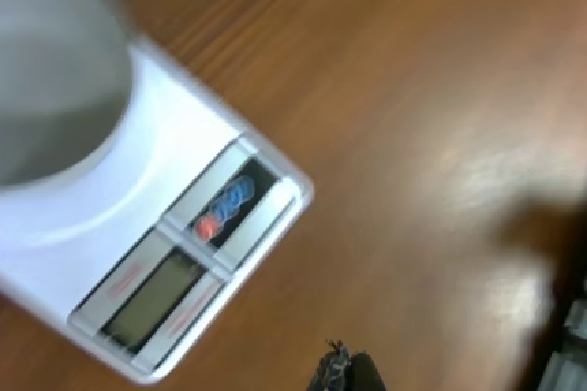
Prompt: Is the display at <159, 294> too wide for the fingers, given they open to 0.01 m?
Response: yes

Prompt: How far should the white scale at <123, 248> move left/right, up/down and forward/back, in the camera's frame, to reach where the display at <159, 294> is? [m] Roughly is fine.
Response: 0.02 to the right; 0.03 down; 0.01 forward

